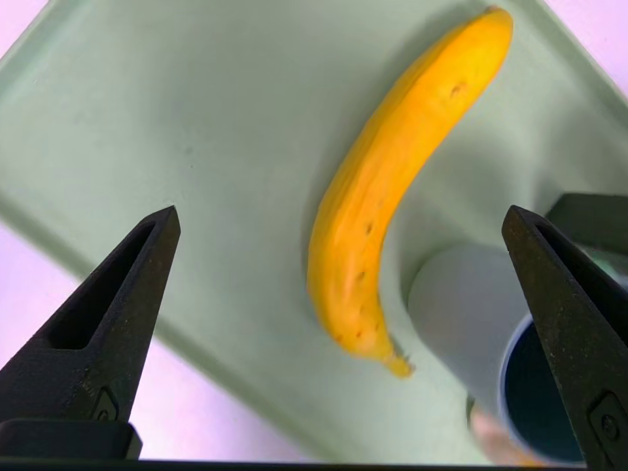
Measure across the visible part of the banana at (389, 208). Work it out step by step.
Physical size ≈ 15.8 cm
Endpoints: (347, 350), (439, 40)
Size in pixels = sqrt((439 - 347)^2 + (350 - 40)^2) = 323 px
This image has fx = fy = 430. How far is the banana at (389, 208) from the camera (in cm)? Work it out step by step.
Distance = focal length * physical size / size in pixels = 430 * 15.8 / 323 = 21.0 cm
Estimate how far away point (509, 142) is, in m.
0.240
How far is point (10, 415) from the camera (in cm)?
6.1
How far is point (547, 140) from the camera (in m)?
0.242
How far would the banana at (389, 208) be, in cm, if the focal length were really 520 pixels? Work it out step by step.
Distance = focal length * physical size / size in pixels = 520 * 15.8 / 323 = 25.4 cm
